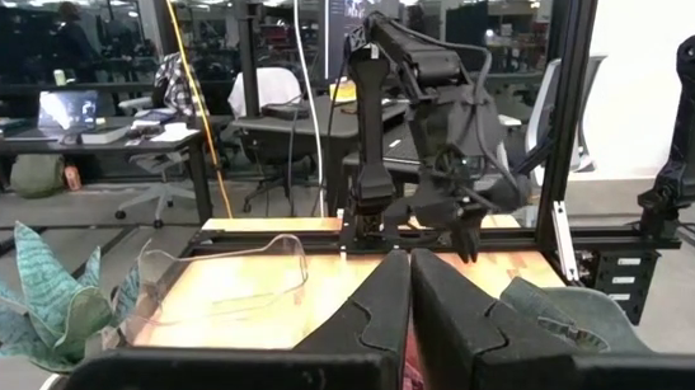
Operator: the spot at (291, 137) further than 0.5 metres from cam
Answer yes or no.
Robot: Yes.
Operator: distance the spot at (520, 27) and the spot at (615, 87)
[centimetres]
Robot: 88 centimetres.
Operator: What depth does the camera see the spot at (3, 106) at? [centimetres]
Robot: 331 centimetres.
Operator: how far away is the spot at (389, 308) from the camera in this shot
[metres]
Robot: 0.07 metres.
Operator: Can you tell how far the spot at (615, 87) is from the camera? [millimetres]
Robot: 3046 millimetres.
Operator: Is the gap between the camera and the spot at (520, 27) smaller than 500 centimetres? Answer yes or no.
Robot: Yes.
